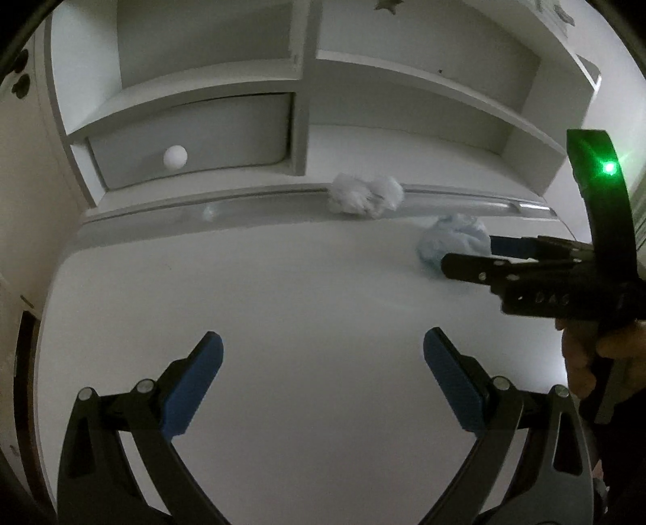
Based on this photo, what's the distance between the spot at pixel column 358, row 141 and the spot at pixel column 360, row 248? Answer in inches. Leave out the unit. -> 7.8
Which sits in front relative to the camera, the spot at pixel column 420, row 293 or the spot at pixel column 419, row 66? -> spot at pixel column 420, row 293
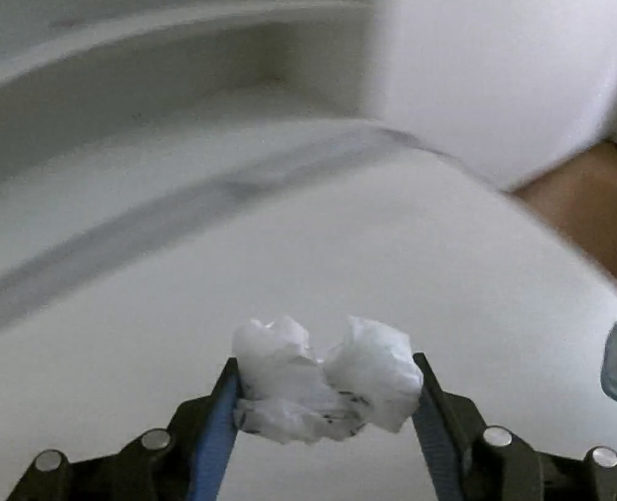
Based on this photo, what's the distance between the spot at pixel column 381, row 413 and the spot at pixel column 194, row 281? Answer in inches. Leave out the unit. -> 5.8
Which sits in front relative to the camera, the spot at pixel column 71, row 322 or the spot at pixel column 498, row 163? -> spot at pixel column 71, row 322
